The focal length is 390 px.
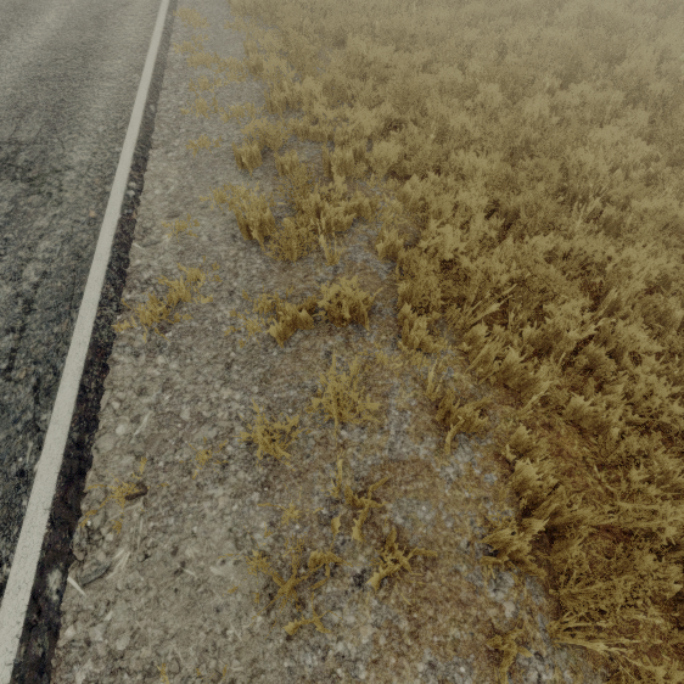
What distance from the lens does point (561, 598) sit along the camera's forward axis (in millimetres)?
2706

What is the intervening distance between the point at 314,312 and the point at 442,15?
28.1ft

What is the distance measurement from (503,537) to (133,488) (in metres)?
2.90

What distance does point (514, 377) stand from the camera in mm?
3788

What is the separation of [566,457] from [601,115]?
19.8 ft

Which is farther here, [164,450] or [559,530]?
[164,450]

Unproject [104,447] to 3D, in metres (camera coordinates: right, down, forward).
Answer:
(-2.06, 0.92, 3.36)

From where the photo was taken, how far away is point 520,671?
2442 mm

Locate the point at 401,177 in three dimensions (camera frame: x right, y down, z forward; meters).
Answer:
(0.90, -2.49, 5.98)

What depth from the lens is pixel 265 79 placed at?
25.7 feet

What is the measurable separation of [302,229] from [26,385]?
309 centimetres

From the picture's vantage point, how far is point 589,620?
2.45m

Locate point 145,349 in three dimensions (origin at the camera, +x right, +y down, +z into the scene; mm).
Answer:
(-2007, 87, 3998)

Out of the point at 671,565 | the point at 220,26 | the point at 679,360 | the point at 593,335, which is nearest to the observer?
the point at 671,565

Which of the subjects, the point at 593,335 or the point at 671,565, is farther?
the point at 593,335

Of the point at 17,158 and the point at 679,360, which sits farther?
the point at 17,158

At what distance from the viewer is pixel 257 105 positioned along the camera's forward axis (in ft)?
23.6

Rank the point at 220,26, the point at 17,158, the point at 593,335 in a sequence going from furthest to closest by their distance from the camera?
the point at 220,26, the point at 17,158, the point at 593,335

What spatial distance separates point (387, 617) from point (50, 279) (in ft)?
15.6

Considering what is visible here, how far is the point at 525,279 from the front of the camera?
13.1ft

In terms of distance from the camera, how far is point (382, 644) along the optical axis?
253cm

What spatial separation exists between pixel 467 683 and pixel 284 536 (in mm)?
1514

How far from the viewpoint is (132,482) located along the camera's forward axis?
10.5 ft
